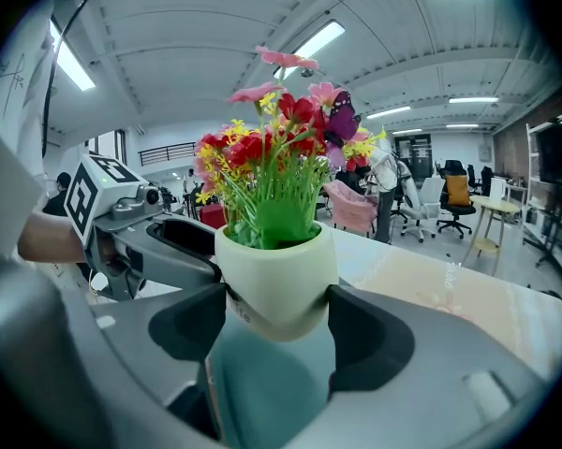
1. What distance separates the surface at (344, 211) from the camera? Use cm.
Around 155.4 centimetres
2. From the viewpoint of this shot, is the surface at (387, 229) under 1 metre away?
Nope
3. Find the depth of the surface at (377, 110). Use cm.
Around 255.0 centimetres
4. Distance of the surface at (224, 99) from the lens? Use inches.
Around 81.5 inches
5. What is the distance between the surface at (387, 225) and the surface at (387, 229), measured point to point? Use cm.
Around 4.8 centimetres
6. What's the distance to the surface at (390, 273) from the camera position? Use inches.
Around 9.5 inches
